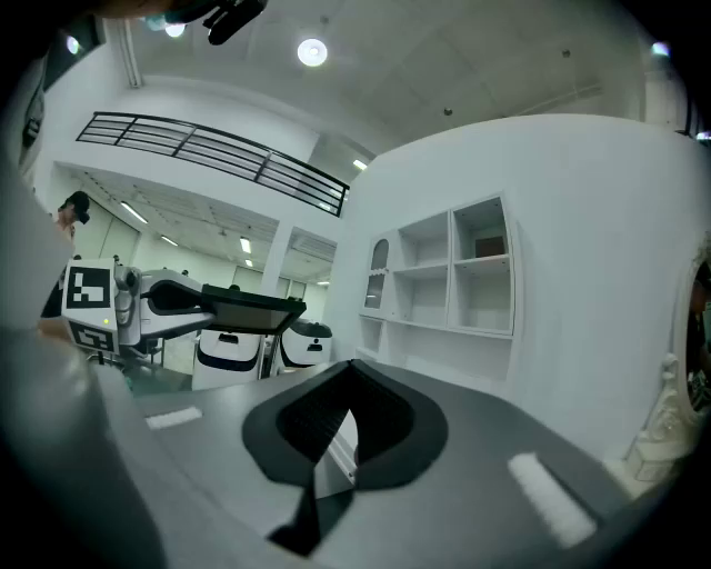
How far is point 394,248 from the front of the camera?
113.1 cm

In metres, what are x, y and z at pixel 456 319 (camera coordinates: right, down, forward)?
(0.502, 0.188, 0.735)

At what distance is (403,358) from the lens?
3.666ft

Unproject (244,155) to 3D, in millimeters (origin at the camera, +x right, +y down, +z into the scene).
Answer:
(-1835, -2142, 2167)

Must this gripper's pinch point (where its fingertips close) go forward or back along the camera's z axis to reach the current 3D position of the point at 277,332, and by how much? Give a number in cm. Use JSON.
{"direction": "forward", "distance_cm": 19.6}

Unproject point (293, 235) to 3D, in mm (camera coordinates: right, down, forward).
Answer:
(-1090, -846, 2947)

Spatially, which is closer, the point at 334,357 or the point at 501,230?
the point at 501,230

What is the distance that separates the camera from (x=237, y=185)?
1993 mm

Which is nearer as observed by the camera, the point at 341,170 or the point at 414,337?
the point at 414,337

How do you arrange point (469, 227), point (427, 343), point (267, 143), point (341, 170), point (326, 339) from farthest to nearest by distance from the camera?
point (341, 170) > point (267, 143) > point (326, 339) > point (427, 343) > point (469, 227)

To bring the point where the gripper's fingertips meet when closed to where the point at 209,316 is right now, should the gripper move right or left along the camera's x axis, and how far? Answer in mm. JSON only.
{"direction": "left", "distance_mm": 185}

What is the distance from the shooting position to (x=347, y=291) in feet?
6.734

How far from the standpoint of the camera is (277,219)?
2.286 metres

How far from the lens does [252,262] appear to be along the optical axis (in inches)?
189.81

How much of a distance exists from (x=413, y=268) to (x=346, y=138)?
3729 mm

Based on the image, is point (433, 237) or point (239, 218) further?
point (239, 218)

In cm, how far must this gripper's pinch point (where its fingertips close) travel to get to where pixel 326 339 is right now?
176.2

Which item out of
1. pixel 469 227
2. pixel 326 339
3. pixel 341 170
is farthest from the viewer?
pixel 341 170

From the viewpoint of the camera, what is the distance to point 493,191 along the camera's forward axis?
2.650 ft

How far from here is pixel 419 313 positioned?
3.666 ft

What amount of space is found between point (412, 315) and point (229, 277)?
5.979 metres

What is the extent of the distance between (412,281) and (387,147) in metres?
3.779

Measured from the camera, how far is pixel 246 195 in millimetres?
2063

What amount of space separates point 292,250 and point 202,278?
12.030 feet

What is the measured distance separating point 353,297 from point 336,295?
1.538 ft

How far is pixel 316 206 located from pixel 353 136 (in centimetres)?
200.4

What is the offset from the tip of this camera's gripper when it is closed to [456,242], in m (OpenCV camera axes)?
(0.538, -0.250, 0.671)
